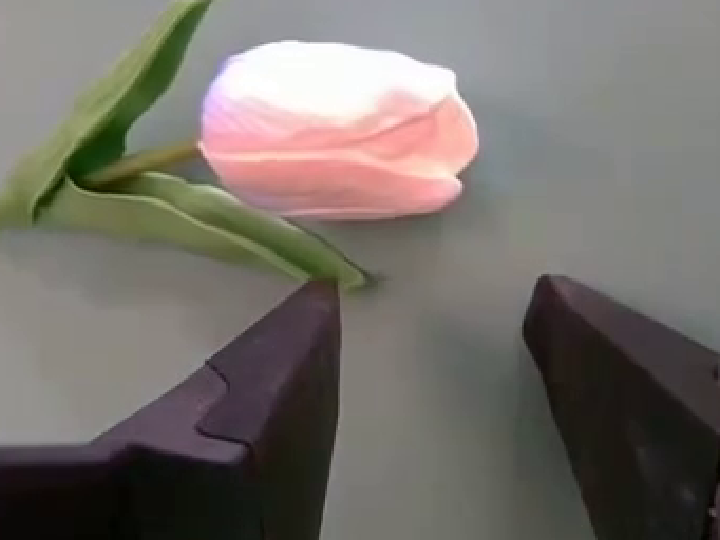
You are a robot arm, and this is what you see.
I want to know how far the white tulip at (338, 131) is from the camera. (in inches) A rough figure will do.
4 inches
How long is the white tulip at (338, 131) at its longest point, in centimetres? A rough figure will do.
4 centimetres
